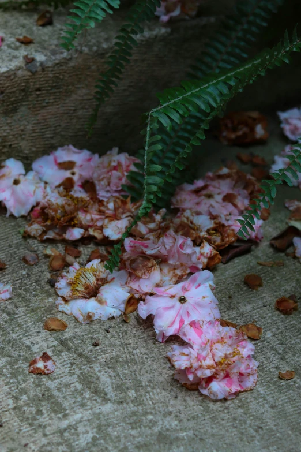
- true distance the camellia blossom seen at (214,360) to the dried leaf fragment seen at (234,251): 159mm
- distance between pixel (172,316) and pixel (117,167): 201mm
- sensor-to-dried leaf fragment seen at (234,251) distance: 716mm
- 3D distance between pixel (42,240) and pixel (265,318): 237mm
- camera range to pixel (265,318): 654mm
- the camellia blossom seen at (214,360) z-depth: 587mm
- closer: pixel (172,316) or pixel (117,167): pixel (172,316)
